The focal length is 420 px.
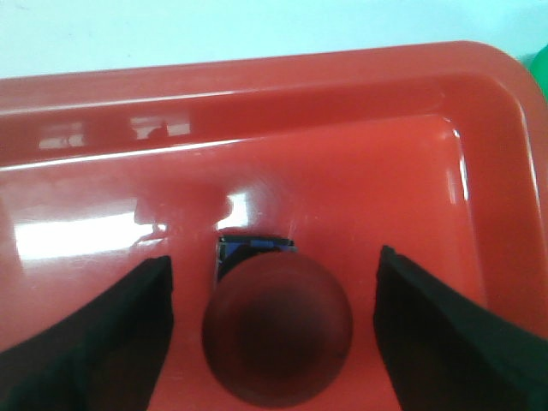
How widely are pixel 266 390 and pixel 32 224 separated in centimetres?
12.0

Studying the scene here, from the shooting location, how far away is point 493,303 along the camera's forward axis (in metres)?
0.195

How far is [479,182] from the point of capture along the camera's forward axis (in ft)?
0.645

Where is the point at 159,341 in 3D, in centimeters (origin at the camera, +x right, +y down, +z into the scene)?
(-2.9, 3.8, 10.5)

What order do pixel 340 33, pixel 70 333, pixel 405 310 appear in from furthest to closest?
1. pixel 340 33
2. pixel 405 310
3. pixel 70 333

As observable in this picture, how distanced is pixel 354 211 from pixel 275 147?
47 millimetres

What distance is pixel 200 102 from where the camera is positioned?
15.7 centimetres

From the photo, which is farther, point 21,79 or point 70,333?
point 21,79

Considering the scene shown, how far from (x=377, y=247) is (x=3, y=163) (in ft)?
0.524

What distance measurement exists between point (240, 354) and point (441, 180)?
0.141 meters

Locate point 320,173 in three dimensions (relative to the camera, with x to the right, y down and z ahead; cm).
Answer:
(2.1, -0.6, 19.2)

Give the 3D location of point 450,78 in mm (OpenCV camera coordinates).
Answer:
(74, -46, 178)

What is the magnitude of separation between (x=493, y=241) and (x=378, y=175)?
2.35 inches

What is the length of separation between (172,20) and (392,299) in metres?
0.147

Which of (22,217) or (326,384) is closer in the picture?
(326,384)

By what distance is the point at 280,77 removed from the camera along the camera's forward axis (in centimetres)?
16.1

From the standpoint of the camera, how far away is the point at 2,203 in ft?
0.542

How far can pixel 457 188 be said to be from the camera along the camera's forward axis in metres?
0.201

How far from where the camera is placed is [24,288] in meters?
0.165

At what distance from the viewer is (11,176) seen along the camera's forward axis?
0.166m

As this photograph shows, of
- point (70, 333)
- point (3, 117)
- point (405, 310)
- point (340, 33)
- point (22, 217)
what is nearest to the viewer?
point (70, 333)

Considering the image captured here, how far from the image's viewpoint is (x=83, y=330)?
7.5cm

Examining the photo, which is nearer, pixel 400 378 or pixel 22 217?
pixel 400 378
